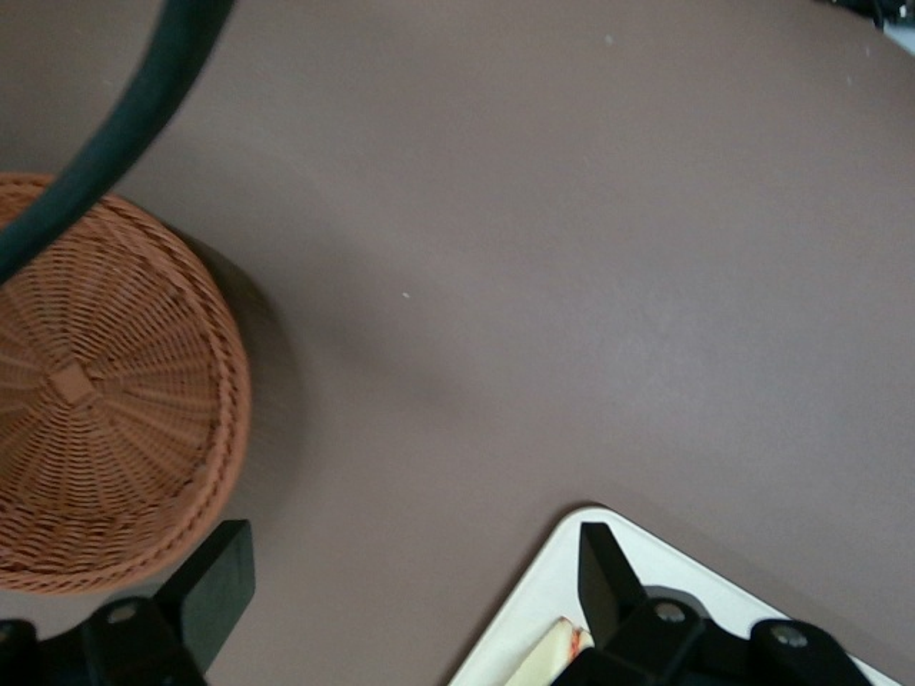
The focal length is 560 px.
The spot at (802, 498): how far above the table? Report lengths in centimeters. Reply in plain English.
The spot at (802, 498) is 0.0 cm above the table.

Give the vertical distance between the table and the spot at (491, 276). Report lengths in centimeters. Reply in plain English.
Relative to the table, the height of the spot at (491, 276) is 0.0 cm.

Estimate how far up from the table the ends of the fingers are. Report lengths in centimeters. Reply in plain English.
The tool tip's height over the table is 26.4 cm.

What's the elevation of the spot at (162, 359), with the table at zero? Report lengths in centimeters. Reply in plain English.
Relative to the table, the height of the spot at (162, 359) is 1.7 cm.

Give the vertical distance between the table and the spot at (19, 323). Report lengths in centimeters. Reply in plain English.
The spot at (19, 323) is 2.3 cm above the table.

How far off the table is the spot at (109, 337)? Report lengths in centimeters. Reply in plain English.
Measured up from the table, the spot at (109, 337) is at 1.9 cm.

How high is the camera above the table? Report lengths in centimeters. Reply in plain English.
The camera is 41.9 cm above the table.

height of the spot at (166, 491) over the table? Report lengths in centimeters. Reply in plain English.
Measured up from the table, the spot at (166, 491) is at 1.8 cm.

